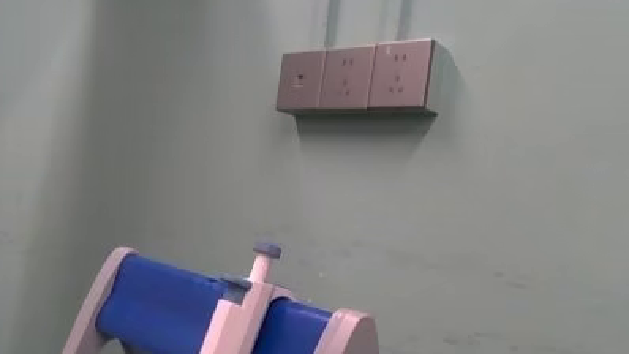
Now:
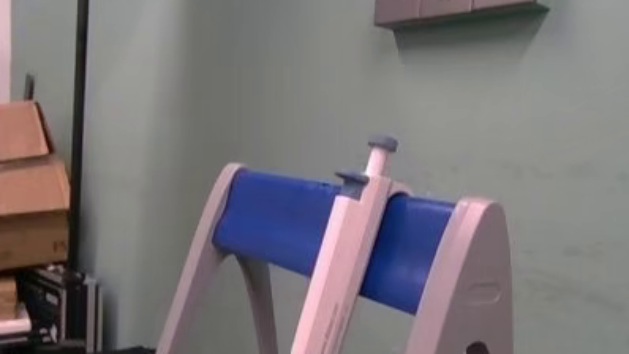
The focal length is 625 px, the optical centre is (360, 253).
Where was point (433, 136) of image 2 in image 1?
[327, 220]
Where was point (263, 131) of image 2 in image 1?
[160, 200]
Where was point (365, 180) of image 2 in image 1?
[248, 286]
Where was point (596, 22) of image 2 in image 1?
[477, 131]
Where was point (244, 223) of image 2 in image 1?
[128, 310]
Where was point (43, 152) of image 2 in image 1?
out of view
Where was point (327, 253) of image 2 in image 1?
out of view
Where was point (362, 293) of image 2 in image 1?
out of view
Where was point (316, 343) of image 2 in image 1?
out of view
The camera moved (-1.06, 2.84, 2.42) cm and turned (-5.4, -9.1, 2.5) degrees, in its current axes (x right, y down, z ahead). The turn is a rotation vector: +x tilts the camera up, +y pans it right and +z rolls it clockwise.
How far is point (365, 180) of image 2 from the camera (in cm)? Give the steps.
Match in image 1: (248, 286)
Lens distortion: small
With the camera's turn undone = (248, 286) rotated by (5.4, 9.1, -2.5) degrees = (349, 230)
Parallax in y = 230 - 180 = 50 px
Pixels from centre = 230 - 253 = -23 px
Depth = (focal length * move down - pixels from centre * move ahead) / parallax = (625 * 2.84 - (-23) * 2.42) / 50 = (1775 - (-55.66)) / 50 = 1830.66 / 50 = 36.6 cm
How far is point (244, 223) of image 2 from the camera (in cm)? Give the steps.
Match in image 1: (128, 310)
Lens distortion: small
With the camera's turn undone = (128, 310) rotated by (5.4, 9.1, -2.5) degrees = (238, 257)
Parallax in y = 257 - 223 = 34 px
Pixels from centre = 257 - 253 = 4 px
Depth = (focal length * move down - pixels from centre * move ahead) / parallax = (625 * 2.84 - 4 * 2.42) / 34 = (1775 - 9.68) / 34 = 1765.32 / 34 = 51.9 cm
